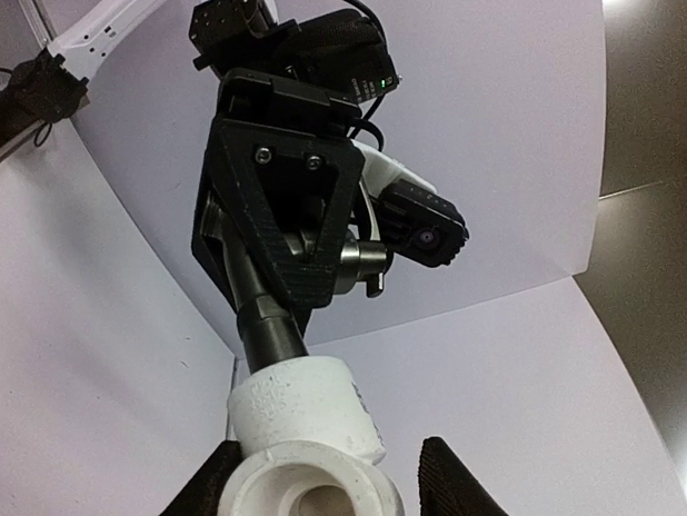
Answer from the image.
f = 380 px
Which lies at a shorter distance from the camera: the dark grey faucet at pixel column 269, row 328 or the elbow fitting at pixel column 308, row 434?
Answer:
the elbow fitting
Please tell me the depth of pixel column 430, row 16 as seen from the camera. A rough figure will do. Write numbers in words.
Answer:
fifty centimetres
Given pixel column 426, row 12 and pixel column 156, row 176, return the one farther from the camera.
Answer:
pixel column 156, row 176
